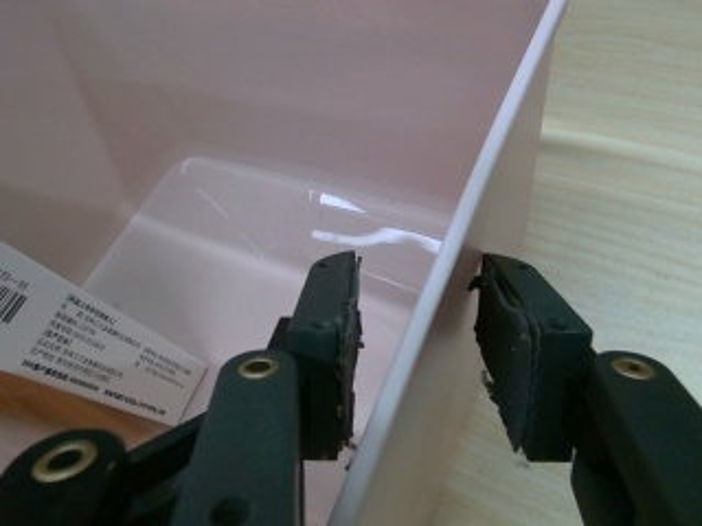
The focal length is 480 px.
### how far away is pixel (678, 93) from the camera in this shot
8.9 inches

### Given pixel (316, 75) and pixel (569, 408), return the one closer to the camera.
Pixel (569, 408)

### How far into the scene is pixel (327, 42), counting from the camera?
7.2 inches

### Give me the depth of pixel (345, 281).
3.5 inches

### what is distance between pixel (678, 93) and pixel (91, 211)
11.8 inches

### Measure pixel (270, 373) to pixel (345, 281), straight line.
1.0 inches

